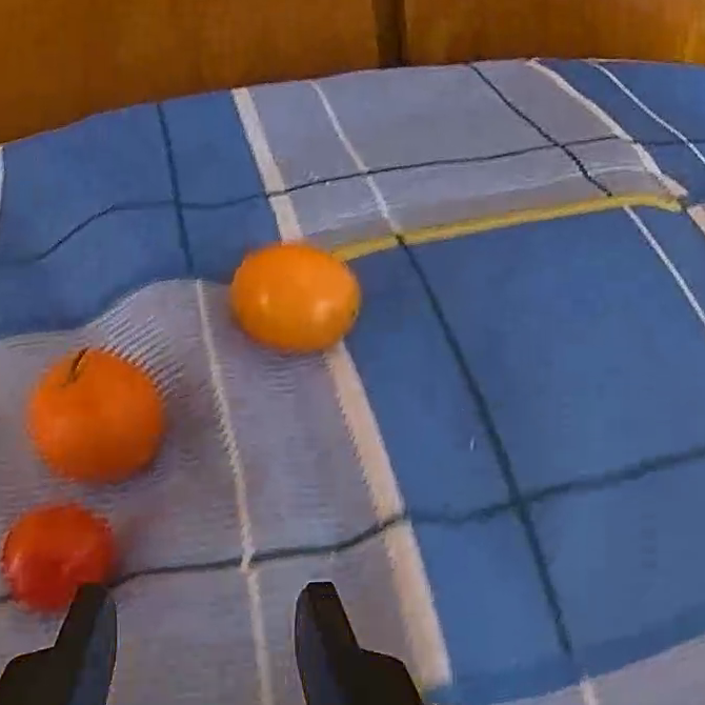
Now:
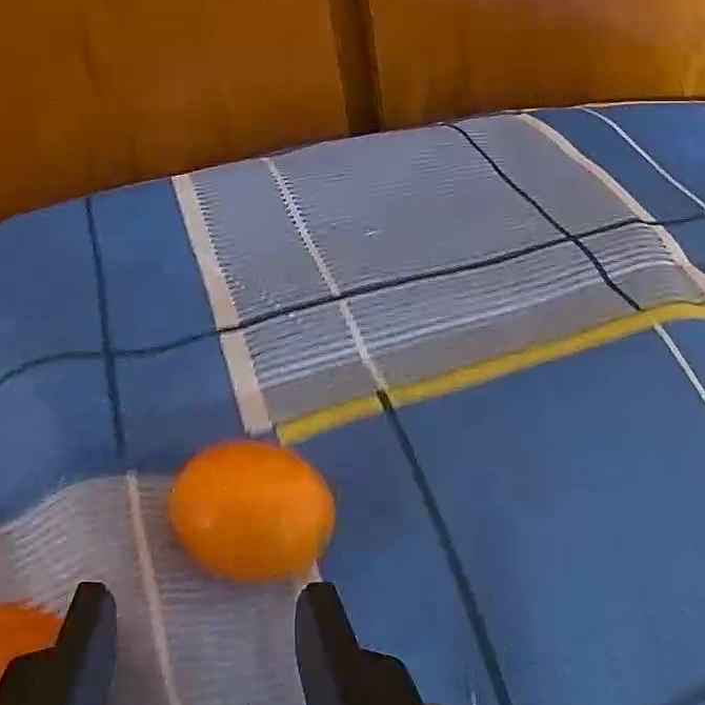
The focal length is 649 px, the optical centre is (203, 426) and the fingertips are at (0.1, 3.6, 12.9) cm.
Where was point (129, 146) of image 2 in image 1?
[194, 66]
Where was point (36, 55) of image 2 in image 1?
out of view
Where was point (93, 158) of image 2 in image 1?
[159, 76]
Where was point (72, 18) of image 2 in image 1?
out of view
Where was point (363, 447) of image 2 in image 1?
[382, 267]
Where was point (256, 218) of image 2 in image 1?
[301, 119]
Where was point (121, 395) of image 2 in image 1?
[188, 230]
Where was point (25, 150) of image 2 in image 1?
[105, 62]
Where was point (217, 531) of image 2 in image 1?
[271, 306]
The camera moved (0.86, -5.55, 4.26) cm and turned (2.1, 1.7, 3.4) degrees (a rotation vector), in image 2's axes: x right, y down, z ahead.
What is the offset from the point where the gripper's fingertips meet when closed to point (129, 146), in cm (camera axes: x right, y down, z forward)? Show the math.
In image 1: (194, 66)
Lens distortion: too large to triangulate
Estimated depth ~ 28.6 cm
Right of the camera ~ -3.5 cm
Down from the camera ~ -13.3 cm
Offset = (right, down, depth) - fingertips = (-3.5, -13.3, 28.6) - (0.1, 3.6, 12.9) = (-3.6, -16.9, 15.7) cm
Between the fingers? no
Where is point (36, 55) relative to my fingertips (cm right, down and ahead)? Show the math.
In image 1: out of view, so can't triangulate
Estimated depth ~ 24.4 cm
Right of the camera ~ -7.3 cm
Down from the camera ~ -16.3 cm
Offset = (right, down, depth) - fingertips = (-7.3, -16.3, 24.4) - (0.1, 3.6, 12.9) = (-7.4, -19.9, 11.5) cm
Between the fingers? no
